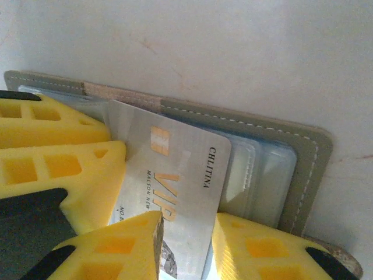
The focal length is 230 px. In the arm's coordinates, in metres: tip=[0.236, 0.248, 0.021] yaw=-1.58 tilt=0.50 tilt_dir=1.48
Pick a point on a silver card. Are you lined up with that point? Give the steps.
Silver card: pixel (175, 175)
Going straight down, the gripper lands at: (194, 214)
Error right in the picture ≈ -0.010 m
Error up in the picture ≈ 0.016 m
Picture right, in the arm's axes = (cos(yaw), sin(yaw)) = (cos(-1.58), sin(-1.58)) = (-0.009, -1.000)
Picture up, in the arm's axes = (-sin(yaw), cos(yaw)) = (1.000, -0.009)
Move = error right · picture right + error up · picture up = -0.010 · (-0.009, -1.000) + 0.016 · (1.000, -0.009) = (0.016, 0.010) m
Target = tip + move = (0.236, 0.248) + (0.016, 0.010) = (0.252, 0.258) m
Distance to move = √(0.016² + 0.010²) = 0.019 m
Lined up (within 0.02 m)? 0.019 < 0.02, so yes
